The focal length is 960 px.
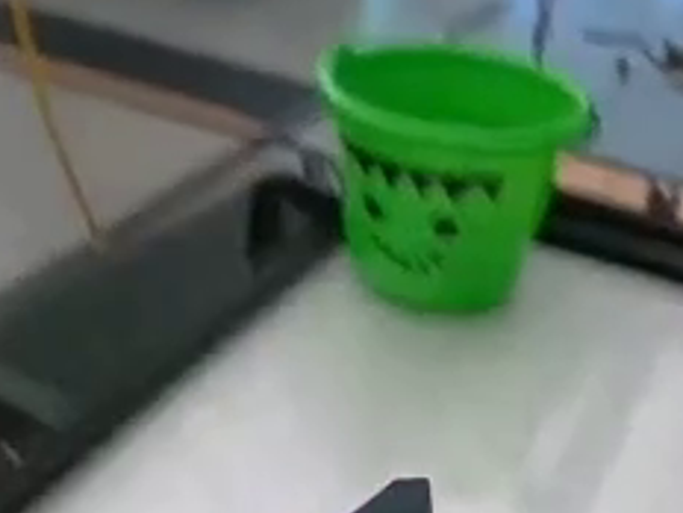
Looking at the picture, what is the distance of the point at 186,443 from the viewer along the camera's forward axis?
0.496m

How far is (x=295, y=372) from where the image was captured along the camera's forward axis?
0.552 meters

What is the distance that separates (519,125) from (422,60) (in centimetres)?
8.0

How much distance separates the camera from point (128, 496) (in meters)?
0.460

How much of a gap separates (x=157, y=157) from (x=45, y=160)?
0.314 metres

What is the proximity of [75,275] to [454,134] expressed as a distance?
763 mm

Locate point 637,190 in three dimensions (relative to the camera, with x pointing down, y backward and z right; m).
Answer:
(-0.056, -0.788, 0.249)

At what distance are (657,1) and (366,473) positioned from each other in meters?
4.869

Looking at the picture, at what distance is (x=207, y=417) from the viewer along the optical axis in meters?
0.516

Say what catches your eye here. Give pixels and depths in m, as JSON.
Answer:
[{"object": "green bucket", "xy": [454, 169], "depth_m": 0.544}]

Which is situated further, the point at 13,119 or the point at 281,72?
the point at 281,72

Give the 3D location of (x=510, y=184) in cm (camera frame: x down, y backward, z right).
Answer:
(-4.2, -55.5, 10.0)

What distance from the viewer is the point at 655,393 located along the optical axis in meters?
0.548

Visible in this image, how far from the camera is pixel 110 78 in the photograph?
142.79 inches

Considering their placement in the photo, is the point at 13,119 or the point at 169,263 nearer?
the point at 169,263

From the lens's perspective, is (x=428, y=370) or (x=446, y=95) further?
(x=446, y=95)

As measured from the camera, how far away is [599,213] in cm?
73.8

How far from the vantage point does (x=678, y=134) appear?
3.408 metres
